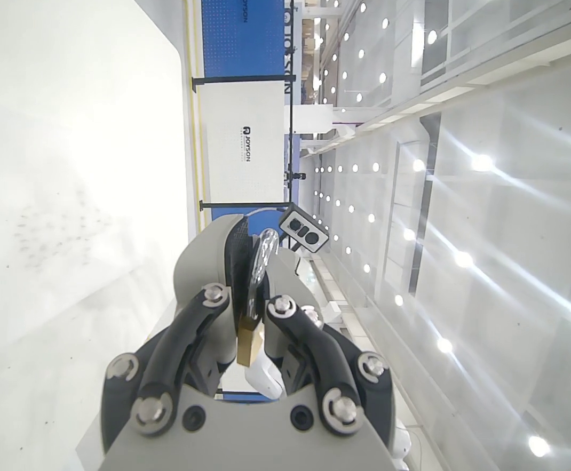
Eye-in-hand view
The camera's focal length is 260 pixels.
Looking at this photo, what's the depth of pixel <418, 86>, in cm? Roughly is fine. About 632 centimeters.
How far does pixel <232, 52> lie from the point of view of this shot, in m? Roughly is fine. About 2.78 meters.
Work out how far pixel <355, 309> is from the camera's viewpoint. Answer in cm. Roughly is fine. About 886 centimeters.
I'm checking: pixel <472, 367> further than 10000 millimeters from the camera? No.
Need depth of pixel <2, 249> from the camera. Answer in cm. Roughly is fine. About 18 centimeters.
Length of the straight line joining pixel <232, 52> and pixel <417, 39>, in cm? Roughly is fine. About 548 centimeters.
